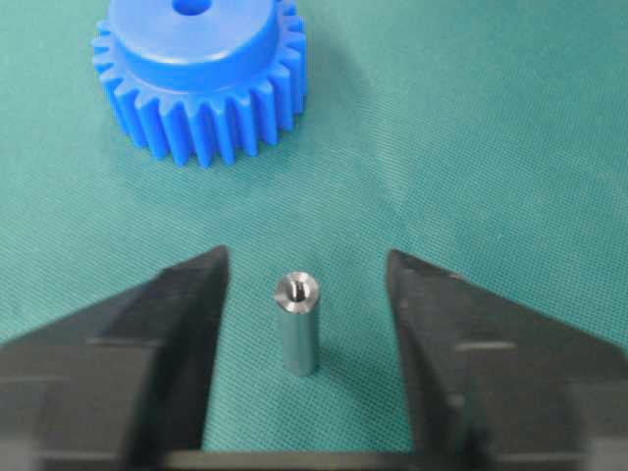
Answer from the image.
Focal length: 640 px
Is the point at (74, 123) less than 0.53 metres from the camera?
Yes
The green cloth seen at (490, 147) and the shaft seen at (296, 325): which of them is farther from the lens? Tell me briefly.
The green cloth, it's more distant.
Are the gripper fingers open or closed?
The gripper fingers are open, with a gap between them.
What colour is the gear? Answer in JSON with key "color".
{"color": "blue"}
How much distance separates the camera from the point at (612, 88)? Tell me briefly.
Its depth is about 0.262 metres.
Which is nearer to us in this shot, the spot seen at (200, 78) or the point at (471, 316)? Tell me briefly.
I'd say the point at (471, 316).
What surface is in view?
It is a green, finely textured surface that looks like a cloth or mat.
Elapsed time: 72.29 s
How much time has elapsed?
72.29 s
